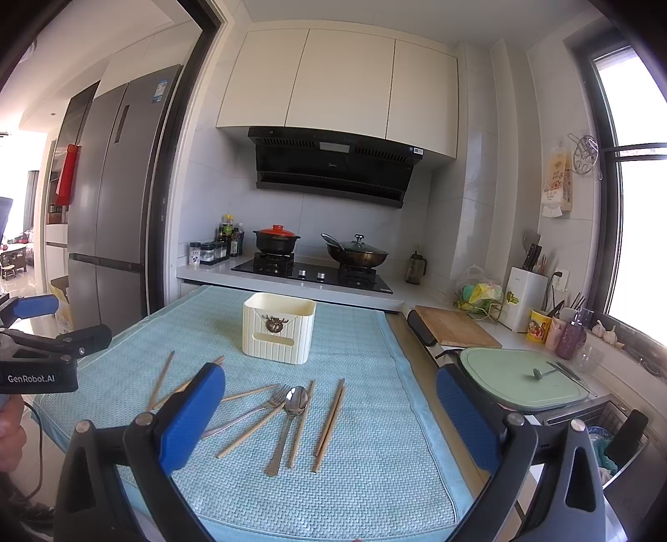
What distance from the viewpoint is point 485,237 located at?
3.451ft

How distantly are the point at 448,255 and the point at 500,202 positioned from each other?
383 millimetres

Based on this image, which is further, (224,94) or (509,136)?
(224,94)

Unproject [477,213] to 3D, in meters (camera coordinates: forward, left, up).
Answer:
(1.030, -0.695, 0.353)

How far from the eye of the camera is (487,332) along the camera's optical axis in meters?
0.793

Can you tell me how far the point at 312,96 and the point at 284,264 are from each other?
882mm

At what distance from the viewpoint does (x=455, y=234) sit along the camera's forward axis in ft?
3.534

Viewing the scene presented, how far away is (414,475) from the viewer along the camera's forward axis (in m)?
0.293

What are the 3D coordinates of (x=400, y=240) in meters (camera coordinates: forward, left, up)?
(1.549, -0.443, 0.297)

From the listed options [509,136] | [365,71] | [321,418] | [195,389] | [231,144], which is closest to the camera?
[195,389]

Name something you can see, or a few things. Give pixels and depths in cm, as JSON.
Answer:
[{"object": "wooden cutting board", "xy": [455, 329], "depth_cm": 71.6}, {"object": "green board", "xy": [517, 377], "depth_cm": 44.8}, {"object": "spoon", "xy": [289, 421], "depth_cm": 39.1}]

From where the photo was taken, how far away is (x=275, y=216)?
153.4 centimetres

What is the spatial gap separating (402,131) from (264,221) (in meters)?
0.969

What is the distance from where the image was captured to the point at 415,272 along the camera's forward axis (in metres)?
1.462

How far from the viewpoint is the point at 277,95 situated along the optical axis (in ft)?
3.337

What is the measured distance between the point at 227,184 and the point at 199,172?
0.374 meters

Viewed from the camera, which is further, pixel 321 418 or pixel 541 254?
pixel 541 254

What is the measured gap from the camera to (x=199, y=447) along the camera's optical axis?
0.943 ft
